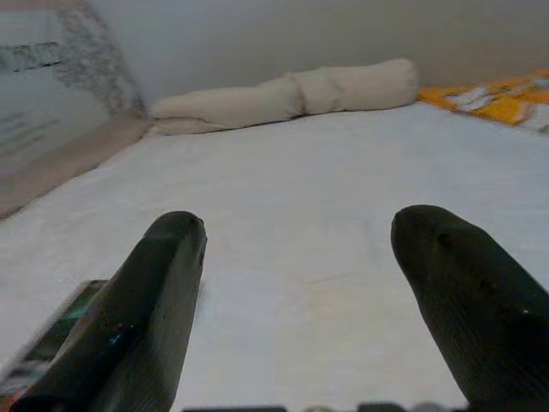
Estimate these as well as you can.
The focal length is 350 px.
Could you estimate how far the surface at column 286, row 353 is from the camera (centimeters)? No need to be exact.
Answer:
30
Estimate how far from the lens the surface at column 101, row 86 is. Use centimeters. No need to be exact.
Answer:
112
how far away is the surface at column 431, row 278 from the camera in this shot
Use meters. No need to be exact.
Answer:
0.08
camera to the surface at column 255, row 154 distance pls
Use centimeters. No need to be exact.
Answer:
82
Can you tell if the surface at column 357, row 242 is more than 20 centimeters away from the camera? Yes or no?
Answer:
yes
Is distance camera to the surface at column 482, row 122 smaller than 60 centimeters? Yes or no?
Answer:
no
